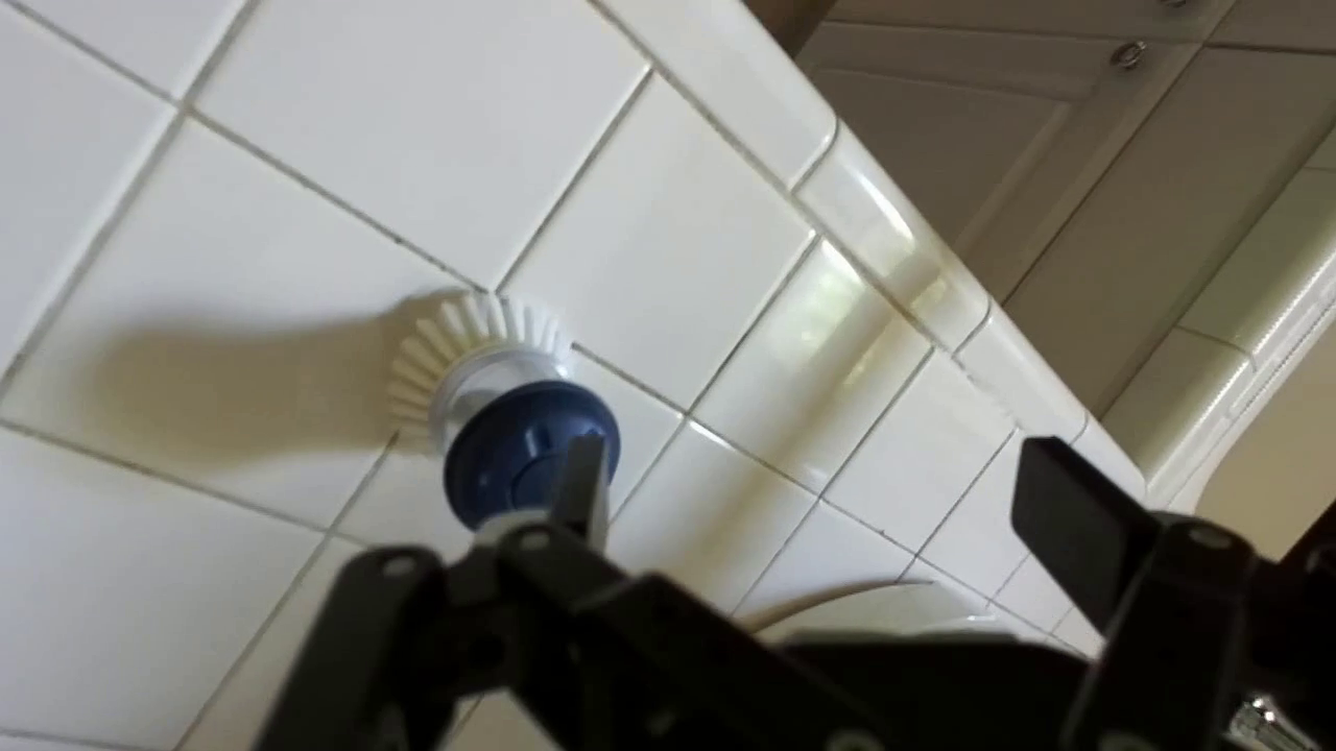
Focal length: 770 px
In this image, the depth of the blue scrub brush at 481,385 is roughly 25 centimetres.
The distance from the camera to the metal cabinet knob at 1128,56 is 79 centimetres.
